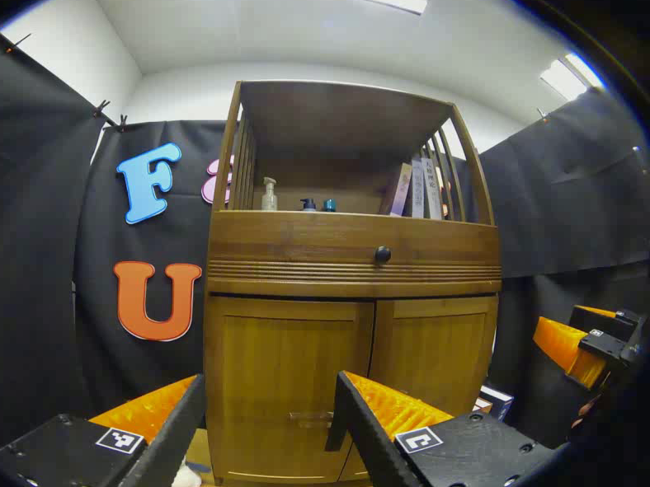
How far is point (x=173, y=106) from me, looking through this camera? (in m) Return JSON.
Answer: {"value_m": 1.381}
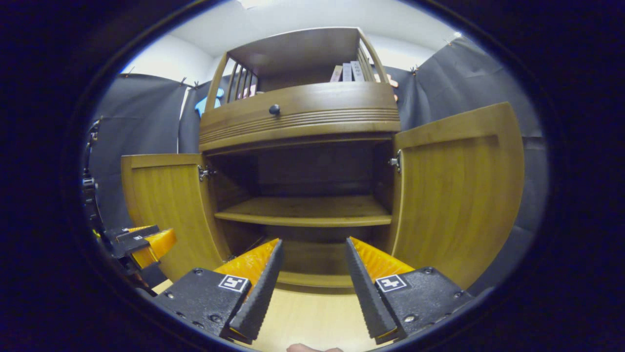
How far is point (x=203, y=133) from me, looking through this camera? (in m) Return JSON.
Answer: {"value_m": 0.359}
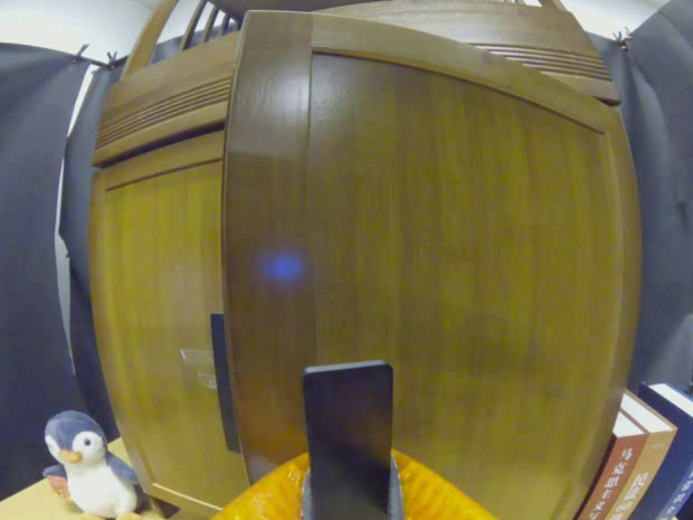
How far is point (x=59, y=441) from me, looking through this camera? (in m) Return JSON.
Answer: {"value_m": 0.322}
